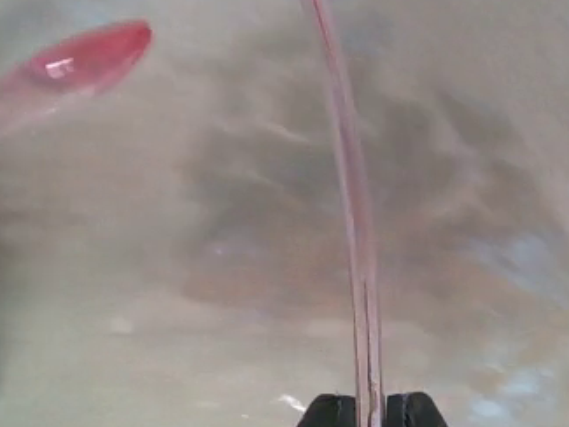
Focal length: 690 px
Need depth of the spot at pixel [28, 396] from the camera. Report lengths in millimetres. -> 201
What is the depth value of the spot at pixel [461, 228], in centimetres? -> 17.2
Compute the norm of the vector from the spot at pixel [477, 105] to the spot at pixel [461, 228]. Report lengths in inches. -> 1.3
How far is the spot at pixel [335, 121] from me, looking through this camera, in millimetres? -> 180
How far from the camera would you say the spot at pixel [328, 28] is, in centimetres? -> 18.2
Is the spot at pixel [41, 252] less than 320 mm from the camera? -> Yes
